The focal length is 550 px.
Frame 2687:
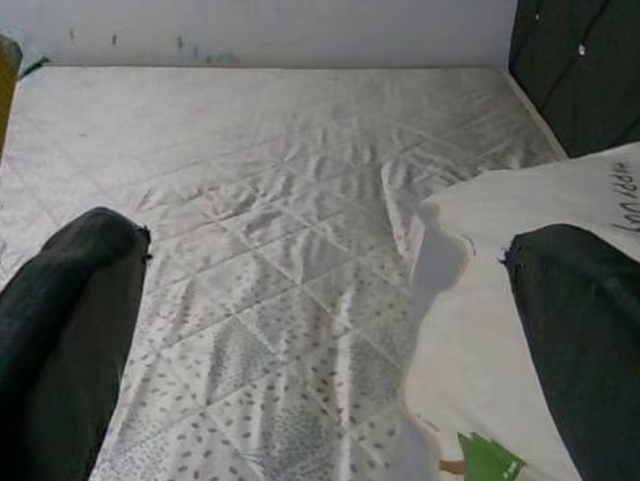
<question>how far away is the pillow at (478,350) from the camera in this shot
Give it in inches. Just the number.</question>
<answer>16.8</answer>
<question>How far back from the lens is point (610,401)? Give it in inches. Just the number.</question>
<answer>3.1</answer>
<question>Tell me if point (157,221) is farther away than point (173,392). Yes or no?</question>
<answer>Yes</answer>
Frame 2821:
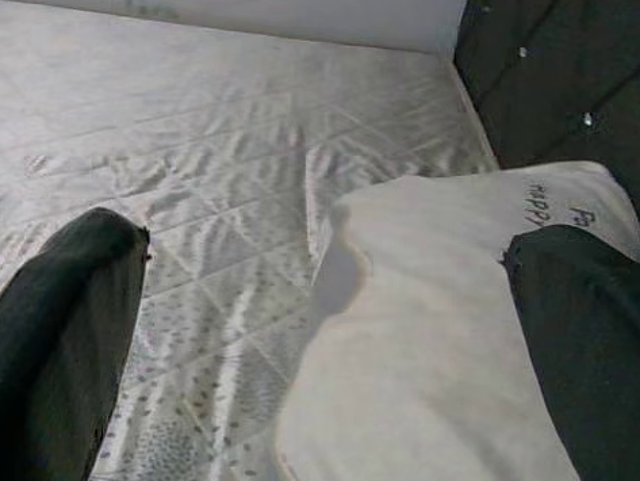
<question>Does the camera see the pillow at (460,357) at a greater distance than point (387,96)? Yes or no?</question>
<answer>No</answer>
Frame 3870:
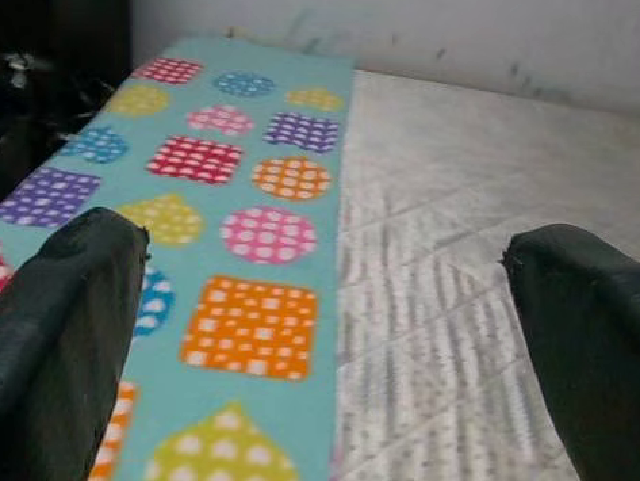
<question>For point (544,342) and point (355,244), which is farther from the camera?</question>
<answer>point (355,244)</answer>
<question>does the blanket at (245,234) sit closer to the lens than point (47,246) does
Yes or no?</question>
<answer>No</answer>
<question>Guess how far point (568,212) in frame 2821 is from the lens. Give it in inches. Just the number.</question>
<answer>20.9</answer>
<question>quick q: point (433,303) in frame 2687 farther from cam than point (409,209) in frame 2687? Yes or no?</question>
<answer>No</answer>
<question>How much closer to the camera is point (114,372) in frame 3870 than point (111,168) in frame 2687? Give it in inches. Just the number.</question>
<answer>33.7</answer>
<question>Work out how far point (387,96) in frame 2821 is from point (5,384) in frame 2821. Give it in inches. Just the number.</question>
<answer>42.4</answer>
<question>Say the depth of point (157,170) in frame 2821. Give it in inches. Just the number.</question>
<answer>31.1</answer>
